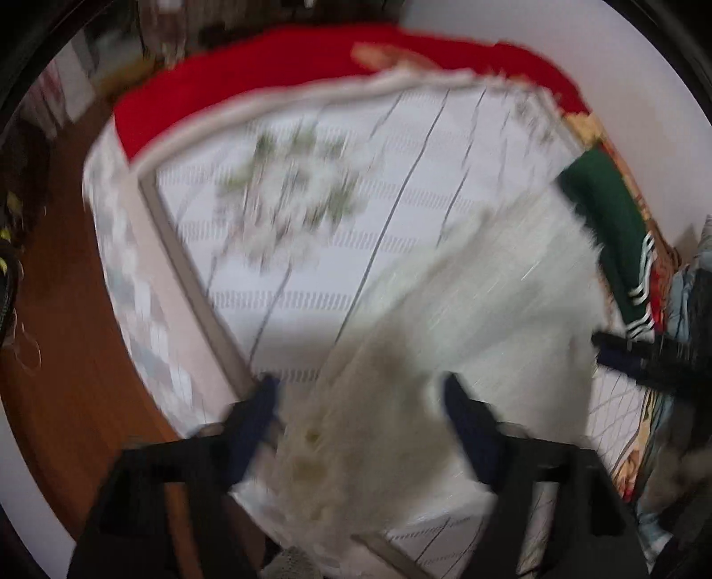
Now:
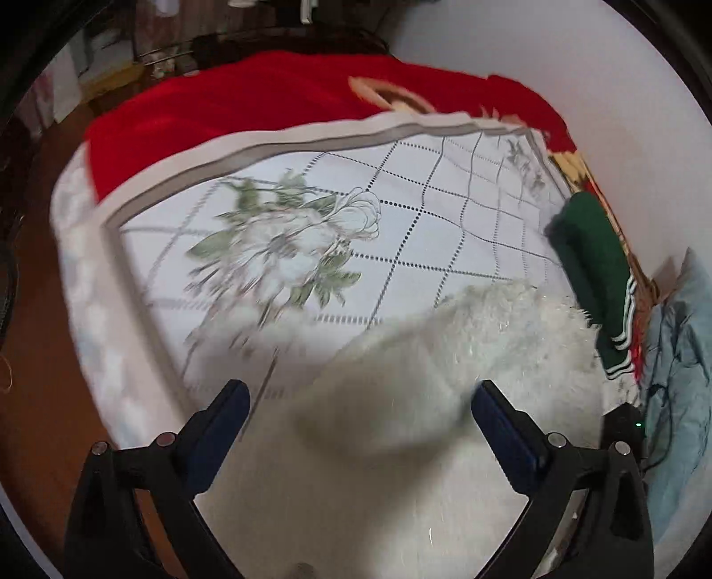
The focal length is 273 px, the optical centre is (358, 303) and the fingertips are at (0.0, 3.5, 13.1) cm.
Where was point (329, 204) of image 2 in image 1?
[338, 149]
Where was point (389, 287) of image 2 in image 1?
[396, 211]
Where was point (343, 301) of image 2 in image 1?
[353, 222]
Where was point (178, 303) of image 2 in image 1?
[203, 233]
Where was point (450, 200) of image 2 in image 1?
[453, 144]
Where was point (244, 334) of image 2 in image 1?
[263, 254]
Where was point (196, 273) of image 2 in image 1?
[220, 210]
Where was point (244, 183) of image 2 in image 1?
[259, 134]
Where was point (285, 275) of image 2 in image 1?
[299, 205]
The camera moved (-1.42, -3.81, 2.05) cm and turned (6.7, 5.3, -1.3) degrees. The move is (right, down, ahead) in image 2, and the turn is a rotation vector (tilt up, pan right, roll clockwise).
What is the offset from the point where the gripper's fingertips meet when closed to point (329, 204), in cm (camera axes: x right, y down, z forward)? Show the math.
Same point in image 1: (338, 149)
Lens distortion: too large to triangulate
Depth by eye ≈ 23.2 cm
Right of the camera ≈ -2.5 cm
Down from the camera ≈ -8.8 cm
From the fingertips = (right, down, depth) − fingertips = (-2.5, -8.8, 23.2) − (0.0, 3.5, 13.1) = (-2.5, -12.3, 10.1) cm
Is that point where the fingertips would close? no
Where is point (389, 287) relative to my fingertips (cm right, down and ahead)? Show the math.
Same point in image 1: (396, 211)
Lens distortion: small
Corrected for the turn = (396, 211) rotated by (-6.7, -5.3, 1.3) degrees = (371, 247)
Shift in y = 247 − 287 = -40 px
Pixels from centre = 247 − 303 = -56 px
Depth = (focal length × move down − pixels from centre × move ahead) ÷ shift = (273 × (-3.81) − (-56) × 2.05) ÷ (-40) = (-1040.13 − (-114.8)) ÷ (-40) = -925.33 ÷ (-40) = 23.1 cm
Right of the camera = (x − centre x) × depth ÷ focal length = (389 − 358) × 23.1 ÷ 273 = 2.6 cm
Down from the camera = (y − centre y) × depth ÷ focal length = (287 − 303) × 23.1 ÷ 273 = -1.4 cm
From the fingertips = (right, down, depth) − fingertips = (2.6, -1.4, 23.1) − (0.0, 3.5, 13.1) = (2.6, -4.9, 10.0) cm
Is that point where the fingertips would close? no
